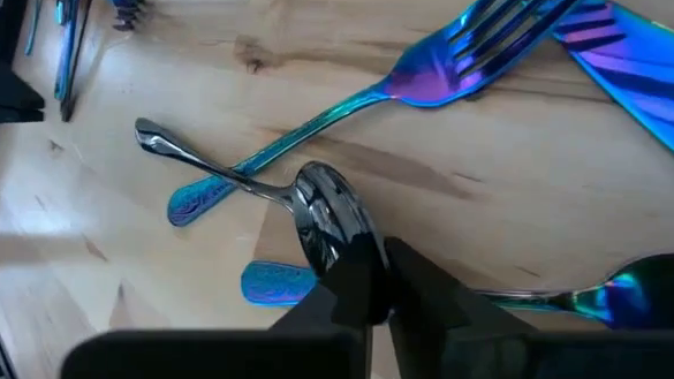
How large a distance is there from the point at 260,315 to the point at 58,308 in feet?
0.716

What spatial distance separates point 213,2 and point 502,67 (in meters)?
0.168

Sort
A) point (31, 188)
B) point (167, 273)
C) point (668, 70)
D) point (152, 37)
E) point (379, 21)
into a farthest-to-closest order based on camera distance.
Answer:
1. point (31, 188)
2. point (152, 37)
3. point (167, 273)
4. point (379, 21)
5. point (668, 70)

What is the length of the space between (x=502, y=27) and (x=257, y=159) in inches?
4.17

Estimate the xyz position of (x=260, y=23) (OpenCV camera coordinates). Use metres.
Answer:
(-0.036, -0.080, 0.180)

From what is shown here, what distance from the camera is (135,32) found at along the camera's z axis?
261 mm

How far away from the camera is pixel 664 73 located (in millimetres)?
85

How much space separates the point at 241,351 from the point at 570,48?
10.8 centimetres

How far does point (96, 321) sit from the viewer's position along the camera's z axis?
0.792 feet

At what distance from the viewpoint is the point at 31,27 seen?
1.375 feet

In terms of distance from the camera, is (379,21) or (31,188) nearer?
(379,21)

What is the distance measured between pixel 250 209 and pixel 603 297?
0.428 feet

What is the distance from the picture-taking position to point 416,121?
0.124 metres

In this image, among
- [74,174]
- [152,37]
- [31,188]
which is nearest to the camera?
[152,37]

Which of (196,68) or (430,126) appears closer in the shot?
(430,126)

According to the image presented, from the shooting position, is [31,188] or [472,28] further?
[31,188]

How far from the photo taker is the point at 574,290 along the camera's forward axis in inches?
3.61

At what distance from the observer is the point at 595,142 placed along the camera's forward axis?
9.3 cm

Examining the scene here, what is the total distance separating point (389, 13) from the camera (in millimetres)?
136

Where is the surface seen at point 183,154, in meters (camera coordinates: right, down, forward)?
(-0.079, -0.018, 0.195)

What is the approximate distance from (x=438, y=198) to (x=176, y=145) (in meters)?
0.145

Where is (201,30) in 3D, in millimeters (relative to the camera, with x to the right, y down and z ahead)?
(-76, -89, 211)

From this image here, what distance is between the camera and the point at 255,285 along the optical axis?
15.6 centimetres
